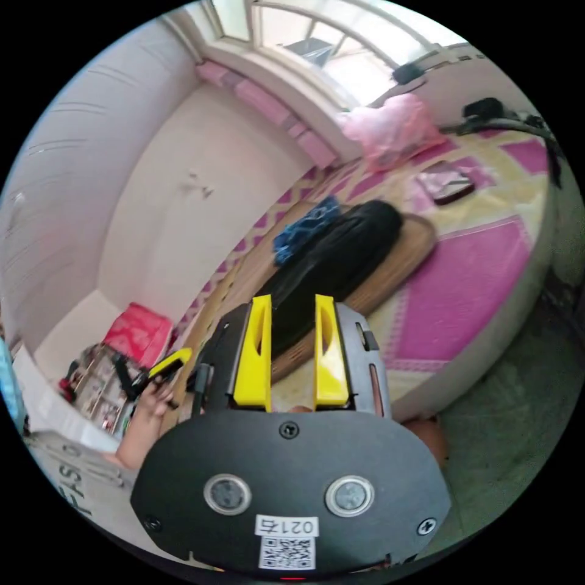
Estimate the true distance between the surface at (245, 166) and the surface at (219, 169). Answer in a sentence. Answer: Taking depth into account, the surface at (245, 166) and the surface at (219, 169) are 0.36m apart.
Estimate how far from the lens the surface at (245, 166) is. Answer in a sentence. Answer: The camera sees the surface at (245, 166) at a depth of 1.87m.
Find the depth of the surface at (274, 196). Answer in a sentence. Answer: The range from the camera to the surface at (274, 196) is 2.13m.
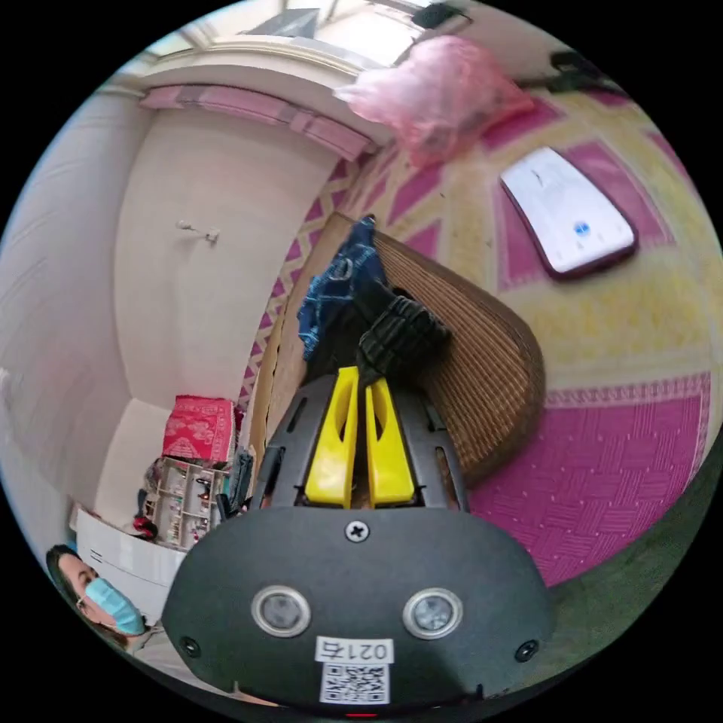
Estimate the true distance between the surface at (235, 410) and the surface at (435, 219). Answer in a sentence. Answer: Taking depth into account, the surface at (235, 410) and the surface at (435, 219) are 3.85m apart.
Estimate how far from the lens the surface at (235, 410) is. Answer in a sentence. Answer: The camera sees the surface at (235, 410) at a depth of 3.22m.
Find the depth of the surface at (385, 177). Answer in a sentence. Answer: The range from the camera to the surface at (385, 177) is 0.74m.
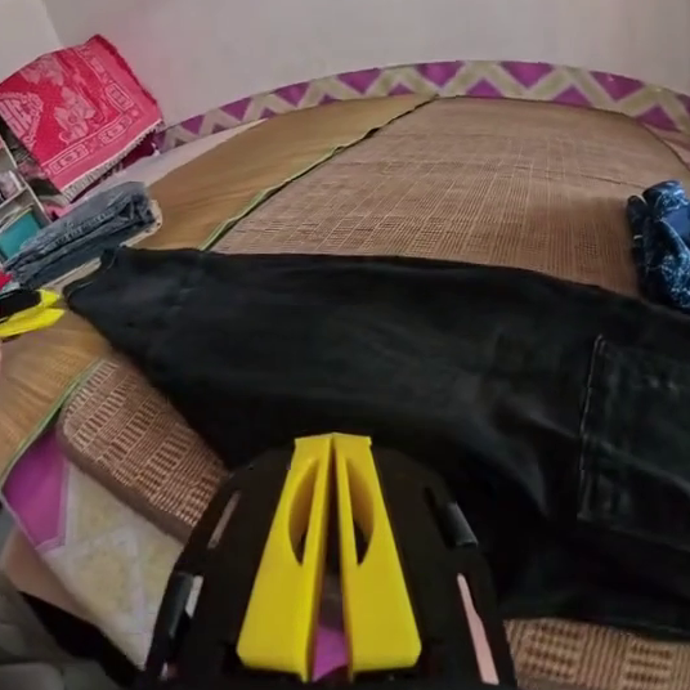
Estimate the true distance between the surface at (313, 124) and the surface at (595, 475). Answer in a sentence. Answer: Taking depth into account, the surface at (313, 124) and the surface at (595, 475) are 1.83m apart.
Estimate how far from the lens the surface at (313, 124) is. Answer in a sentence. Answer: The camera sees the surface at (313, 124) at a depth of 1.61m.
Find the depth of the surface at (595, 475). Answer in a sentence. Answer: The range from the camera to the surface at (595, 475) is 0.20m.
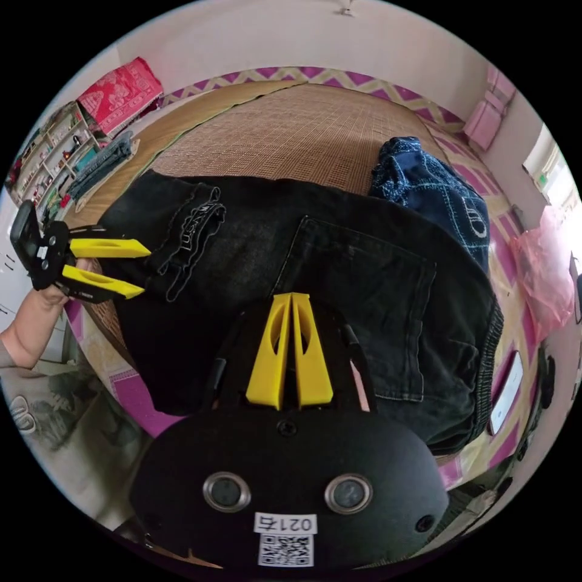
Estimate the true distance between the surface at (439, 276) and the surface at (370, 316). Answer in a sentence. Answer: Taking depth into account, the surface at (439, 276) and the surface at (370, 316) are 0.15m apart.
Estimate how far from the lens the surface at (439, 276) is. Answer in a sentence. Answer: The camera sees the surface at (439, 276) at a depth of 0.22m.
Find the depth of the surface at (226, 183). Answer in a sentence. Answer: The range from the camera to the surface at (226, 183) is 0.29m.
